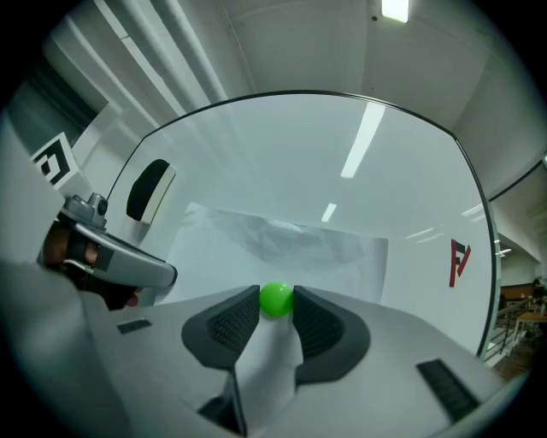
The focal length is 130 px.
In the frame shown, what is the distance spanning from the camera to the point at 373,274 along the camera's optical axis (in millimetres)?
95

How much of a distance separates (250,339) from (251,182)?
0.17 m

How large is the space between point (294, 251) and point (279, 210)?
0.04 metres

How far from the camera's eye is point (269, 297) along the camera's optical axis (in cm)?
10.6

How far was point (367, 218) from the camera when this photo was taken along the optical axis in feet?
0.37

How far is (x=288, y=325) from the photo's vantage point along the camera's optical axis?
9.4 cm

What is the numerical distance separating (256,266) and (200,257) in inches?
2.70

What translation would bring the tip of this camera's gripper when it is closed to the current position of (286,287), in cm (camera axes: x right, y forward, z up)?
(1.8, 0.4, -1.0)

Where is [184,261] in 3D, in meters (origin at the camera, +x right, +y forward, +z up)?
(-0.110, 0.134, -0.051)

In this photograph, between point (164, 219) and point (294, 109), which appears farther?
point (294, 109)

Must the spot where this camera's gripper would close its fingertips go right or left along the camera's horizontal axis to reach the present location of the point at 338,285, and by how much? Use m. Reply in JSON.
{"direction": "right", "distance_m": 0.062}

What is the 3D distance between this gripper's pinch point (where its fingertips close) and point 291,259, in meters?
0.03

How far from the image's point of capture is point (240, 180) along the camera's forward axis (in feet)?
0.52

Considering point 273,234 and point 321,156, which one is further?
point 321,156

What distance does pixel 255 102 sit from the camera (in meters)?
0.24

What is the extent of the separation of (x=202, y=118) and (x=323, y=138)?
0.32 metres

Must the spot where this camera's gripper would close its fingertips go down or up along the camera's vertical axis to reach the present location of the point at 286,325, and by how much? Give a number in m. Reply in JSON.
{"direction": "down", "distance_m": 0.040}

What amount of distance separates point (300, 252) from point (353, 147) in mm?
155

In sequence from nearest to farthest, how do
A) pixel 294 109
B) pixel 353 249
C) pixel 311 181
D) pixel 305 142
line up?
pixel 353 249
pixel 311 181
pixel 305 142
pixel 294 109

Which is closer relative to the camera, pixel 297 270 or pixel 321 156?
pixel 297 270

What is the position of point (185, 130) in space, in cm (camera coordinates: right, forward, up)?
(-23.6, 26.2, 23.6)

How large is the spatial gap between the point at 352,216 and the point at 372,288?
0.07 metres

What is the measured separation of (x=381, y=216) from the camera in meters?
0.11

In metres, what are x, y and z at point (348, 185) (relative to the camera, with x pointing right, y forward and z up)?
(0.081, 0.129, 0.038)

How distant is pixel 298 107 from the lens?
0.20 m

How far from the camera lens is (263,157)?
164mm

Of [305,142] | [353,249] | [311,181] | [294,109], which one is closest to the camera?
[353,249]
